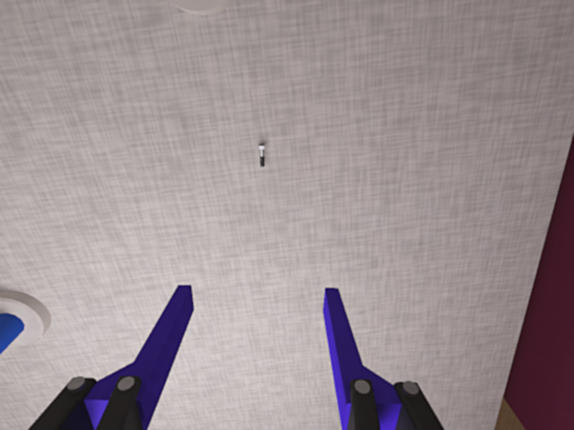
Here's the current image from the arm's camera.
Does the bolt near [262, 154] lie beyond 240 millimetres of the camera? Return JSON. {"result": true}
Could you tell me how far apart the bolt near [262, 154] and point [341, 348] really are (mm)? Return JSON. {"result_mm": 297}
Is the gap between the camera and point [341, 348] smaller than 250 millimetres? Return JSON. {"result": true}
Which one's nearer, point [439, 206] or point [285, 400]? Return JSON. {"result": "point [439, 206]"}
